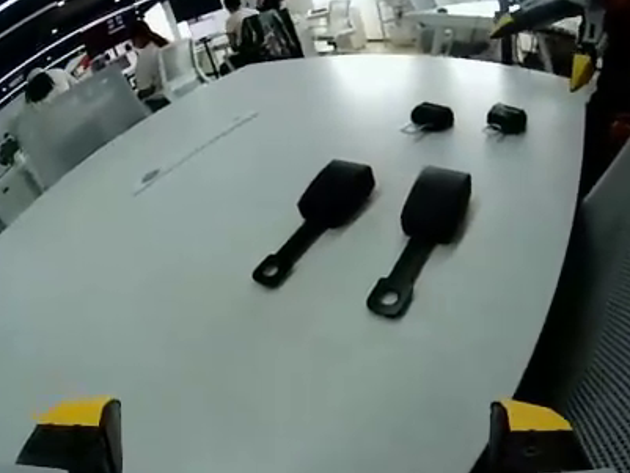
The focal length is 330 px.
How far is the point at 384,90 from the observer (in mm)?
546

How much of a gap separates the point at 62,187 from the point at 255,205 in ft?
2.084

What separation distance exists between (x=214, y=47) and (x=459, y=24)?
2490mm

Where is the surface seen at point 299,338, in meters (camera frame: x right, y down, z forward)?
(-0.011, 0.073, 0.229)

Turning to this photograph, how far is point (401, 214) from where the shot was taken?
274 millimetres

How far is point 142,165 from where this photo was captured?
55.8 cm

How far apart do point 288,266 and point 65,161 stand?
0.983 meters

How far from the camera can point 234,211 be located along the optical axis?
36.4cm

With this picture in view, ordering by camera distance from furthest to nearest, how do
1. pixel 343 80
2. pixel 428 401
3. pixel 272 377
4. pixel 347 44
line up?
1. pixel 347 44
2. pixel 343 80
3. pixel 272 377
4. pixel 428 401

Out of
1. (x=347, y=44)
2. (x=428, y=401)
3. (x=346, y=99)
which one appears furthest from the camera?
(x=347, y=44)

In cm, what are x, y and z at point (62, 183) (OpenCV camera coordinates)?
(-65.5, -14.2, 67.3)

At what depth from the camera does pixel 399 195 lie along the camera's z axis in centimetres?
32.0

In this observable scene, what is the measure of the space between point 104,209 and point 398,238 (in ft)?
1.500

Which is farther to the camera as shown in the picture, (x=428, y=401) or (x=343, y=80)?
(x=343, y=80)

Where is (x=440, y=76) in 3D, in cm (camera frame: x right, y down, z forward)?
(24.5, -30.9, 55.8)

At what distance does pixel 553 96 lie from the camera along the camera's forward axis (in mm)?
429

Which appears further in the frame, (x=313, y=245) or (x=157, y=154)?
(x=157, y=154)

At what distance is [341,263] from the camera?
10.75 inches

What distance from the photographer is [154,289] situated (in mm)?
299

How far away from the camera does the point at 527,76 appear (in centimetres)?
51.1

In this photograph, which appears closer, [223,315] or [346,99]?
[223,315]

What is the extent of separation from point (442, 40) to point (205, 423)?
8.465 ft

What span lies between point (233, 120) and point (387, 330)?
1.711 ft
